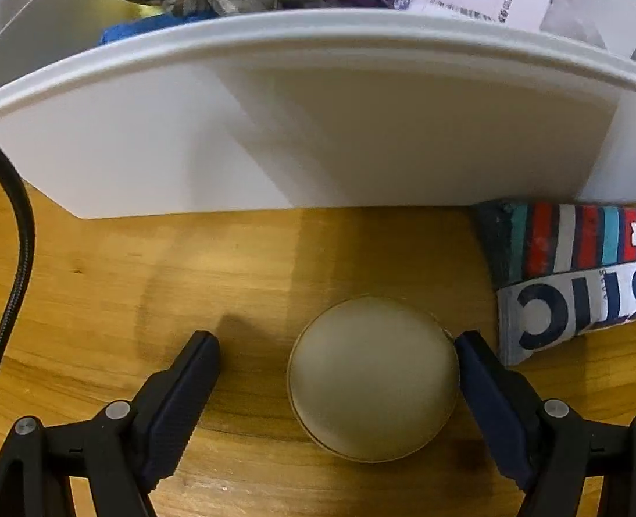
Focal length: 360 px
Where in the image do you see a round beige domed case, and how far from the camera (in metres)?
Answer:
(372, 380), 0.102 meters
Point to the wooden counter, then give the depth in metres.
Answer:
(99, 294), 0.130 meters
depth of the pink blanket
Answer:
The camera can't see the pink blanket from here.
